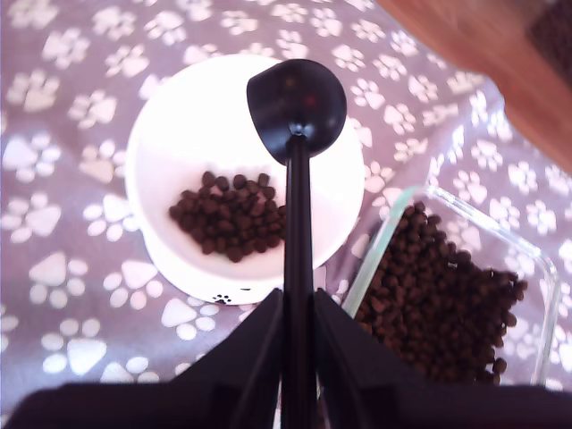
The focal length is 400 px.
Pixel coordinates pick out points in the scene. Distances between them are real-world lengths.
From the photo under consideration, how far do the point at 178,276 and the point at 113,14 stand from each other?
0.748 ft

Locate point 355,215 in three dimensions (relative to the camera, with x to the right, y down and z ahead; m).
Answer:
(0.036, -0.001, 0.232)

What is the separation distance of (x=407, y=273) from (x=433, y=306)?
0.025 meters

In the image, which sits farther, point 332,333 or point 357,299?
point 357,299

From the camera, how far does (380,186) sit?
0.332 m

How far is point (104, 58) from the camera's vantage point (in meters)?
0.310

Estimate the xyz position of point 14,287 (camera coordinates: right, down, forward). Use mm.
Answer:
(-158, 40, 231)

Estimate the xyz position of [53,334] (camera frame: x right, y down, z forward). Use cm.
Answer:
(-13.2, 6.5, 22.5)

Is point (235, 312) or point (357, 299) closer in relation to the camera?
point (357, 299)

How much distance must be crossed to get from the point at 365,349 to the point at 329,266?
0.195 m

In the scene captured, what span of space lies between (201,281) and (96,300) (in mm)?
61

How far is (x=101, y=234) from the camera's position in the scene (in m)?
0.257

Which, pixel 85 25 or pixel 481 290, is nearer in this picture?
pixel 481 290

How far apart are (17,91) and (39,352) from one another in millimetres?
179

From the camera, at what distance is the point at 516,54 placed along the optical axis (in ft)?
1.534

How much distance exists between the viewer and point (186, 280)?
0.249m

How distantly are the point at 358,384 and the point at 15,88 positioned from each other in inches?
12.32

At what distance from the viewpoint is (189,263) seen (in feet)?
0.682

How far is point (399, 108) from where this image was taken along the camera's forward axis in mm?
375

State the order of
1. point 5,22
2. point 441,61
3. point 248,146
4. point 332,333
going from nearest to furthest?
point 332,333 < point 248,146 < point 5,22 < point 441,61

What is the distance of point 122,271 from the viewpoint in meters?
0.251

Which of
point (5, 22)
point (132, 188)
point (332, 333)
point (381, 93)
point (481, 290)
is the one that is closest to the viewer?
point (332, 333)

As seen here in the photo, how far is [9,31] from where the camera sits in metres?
0.298
